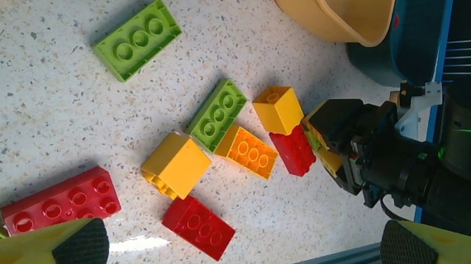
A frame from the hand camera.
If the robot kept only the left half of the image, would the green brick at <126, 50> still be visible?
yes

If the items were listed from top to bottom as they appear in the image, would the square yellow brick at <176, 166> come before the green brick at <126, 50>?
no

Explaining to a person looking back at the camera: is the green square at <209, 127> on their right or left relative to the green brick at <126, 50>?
left

